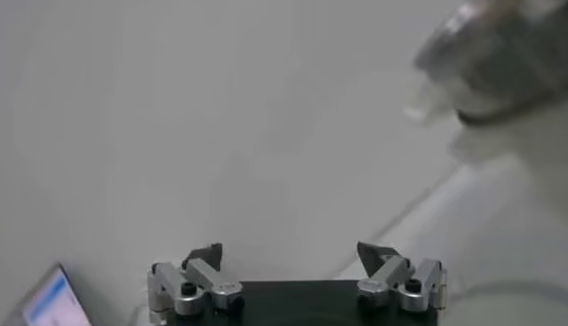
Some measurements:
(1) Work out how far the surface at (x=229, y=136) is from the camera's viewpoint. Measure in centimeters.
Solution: Along the camera's viewing axis, the surface at (x=229, y=136) is 67.2 cm out.
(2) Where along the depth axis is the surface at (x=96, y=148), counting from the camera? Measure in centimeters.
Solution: The surface at (x=96, y=148) is at a depth of 70.2 cm.
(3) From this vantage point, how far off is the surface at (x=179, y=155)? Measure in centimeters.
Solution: The camera sees the surface at (x=179, y=155) at a depth of 68.7 cm.
